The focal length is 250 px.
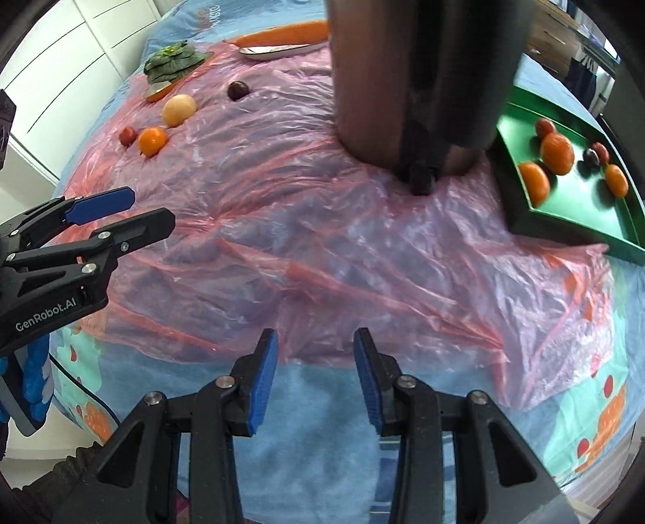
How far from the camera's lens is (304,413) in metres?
0.136

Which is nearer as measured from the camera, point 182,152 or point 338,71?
point 338,71

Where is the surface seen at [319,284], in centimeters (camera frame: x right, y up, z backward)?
(0.3, -0.8, -14.8)

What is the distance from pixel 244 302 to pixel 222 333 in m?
0.027

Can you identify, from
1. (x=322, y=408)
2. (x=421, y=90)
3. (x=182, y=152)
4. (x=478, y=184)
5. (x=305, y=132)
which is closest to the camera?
(x=421, y=90)

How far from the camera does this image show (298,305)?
15.1cm

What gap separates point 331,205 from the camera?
0.541 ft

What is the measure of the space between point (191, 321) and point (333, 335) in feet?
0.335

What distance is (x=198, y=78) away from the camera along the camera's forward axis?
292 millimetres

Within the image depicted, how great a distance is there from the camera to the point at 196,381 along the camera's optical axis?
0.149m

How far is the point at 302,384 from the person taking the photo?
0.142 metres

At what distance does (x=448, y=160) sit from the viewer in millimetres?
153

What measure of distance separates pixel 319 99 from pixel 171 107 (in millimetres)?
210

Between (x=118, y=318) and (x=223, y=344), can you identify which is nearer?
(x=223, y=344)

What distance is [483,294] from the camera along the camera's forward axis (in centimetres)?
12.4

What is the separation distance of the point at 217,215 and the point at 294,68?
0.222m

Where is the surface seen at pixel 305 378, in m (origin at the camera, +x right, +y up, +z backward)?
(-0.006, -0.067, -0.143)

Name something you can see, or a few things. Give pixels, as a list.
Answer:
- green tray [577, 202]
